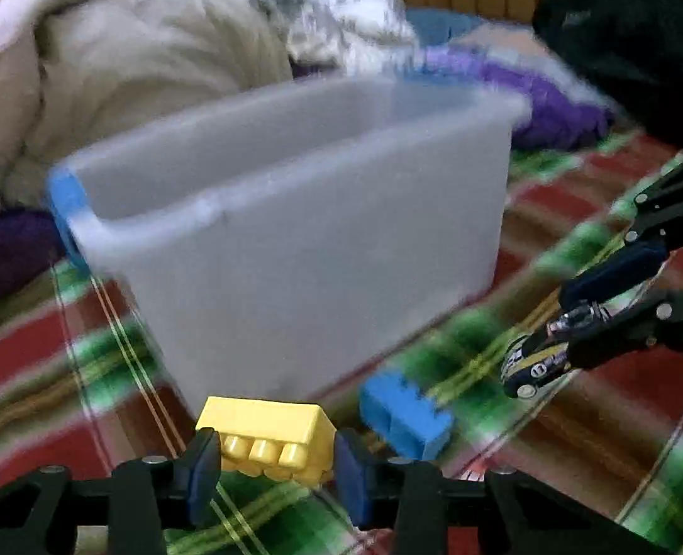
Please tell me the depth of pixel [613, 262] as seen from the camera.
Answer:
approximately 19.6 cm
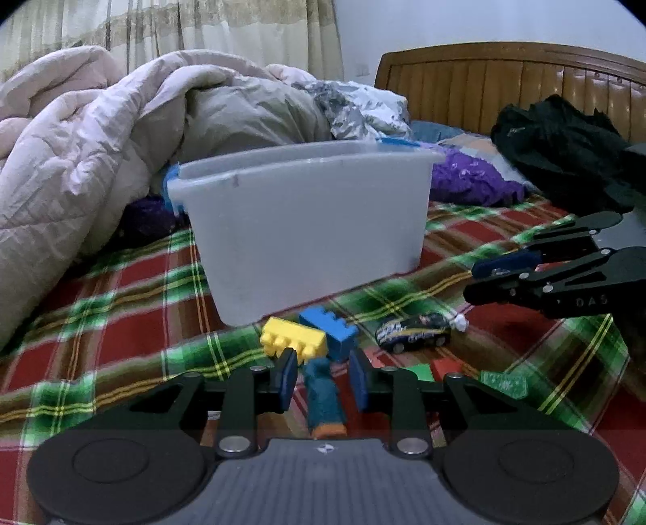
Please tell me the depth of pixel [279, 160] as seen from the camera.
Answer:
approximately 37.0 cm
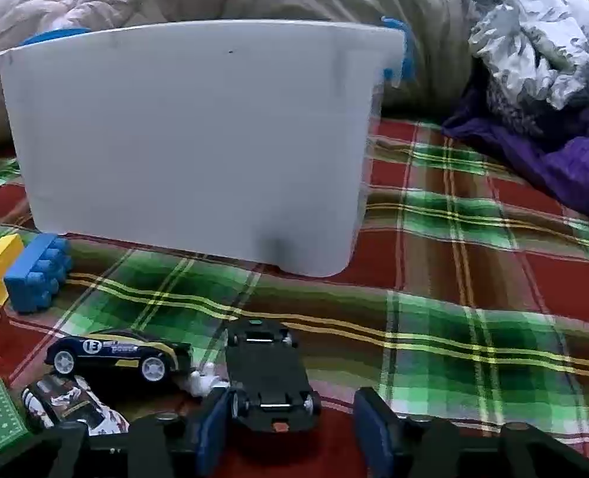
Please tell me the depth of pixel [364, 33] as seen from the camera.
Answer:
approximately 18.1 cm
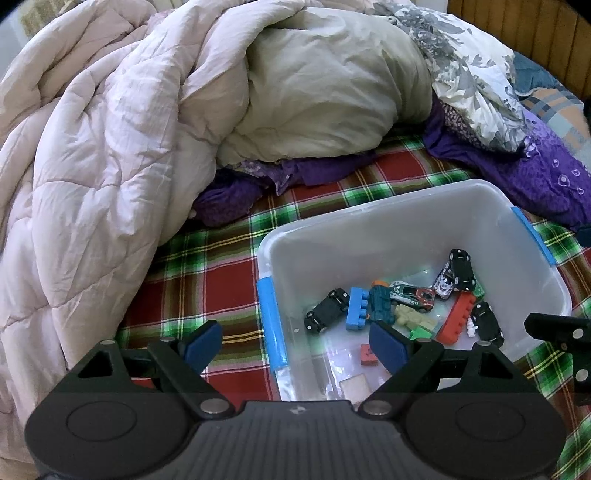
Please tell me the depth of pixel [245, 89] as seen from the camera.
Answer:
approximately 33.1 cm
